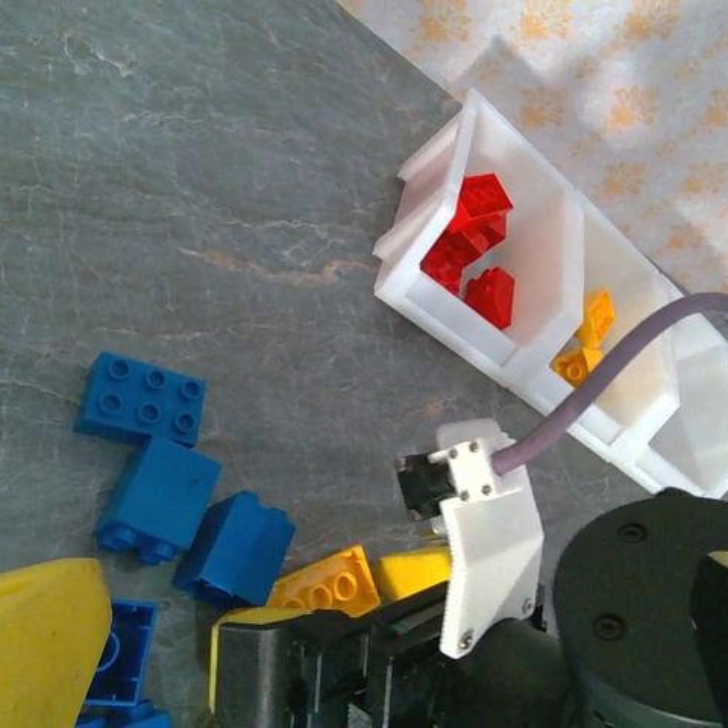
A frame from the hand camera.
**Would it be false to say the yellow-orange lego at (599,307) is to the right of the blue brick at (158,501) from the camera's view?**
No.

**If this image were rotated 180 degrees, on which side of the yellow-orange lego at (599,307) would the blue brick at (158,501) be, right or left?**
Right.

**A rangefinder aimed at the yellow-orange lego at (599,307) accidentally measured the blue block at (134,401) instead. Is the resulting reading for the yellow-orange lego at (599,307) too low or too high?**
Too low.

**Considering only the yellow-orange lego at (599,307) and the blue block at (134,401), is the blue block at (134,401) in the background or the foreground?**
The foreground.

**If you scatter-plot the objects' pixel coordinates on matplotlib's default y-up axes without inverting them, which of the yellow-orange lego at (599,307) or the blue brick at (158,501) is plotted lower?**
The yellow-orange lego.

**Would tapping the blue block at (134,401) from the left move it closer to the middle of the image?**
Yes.

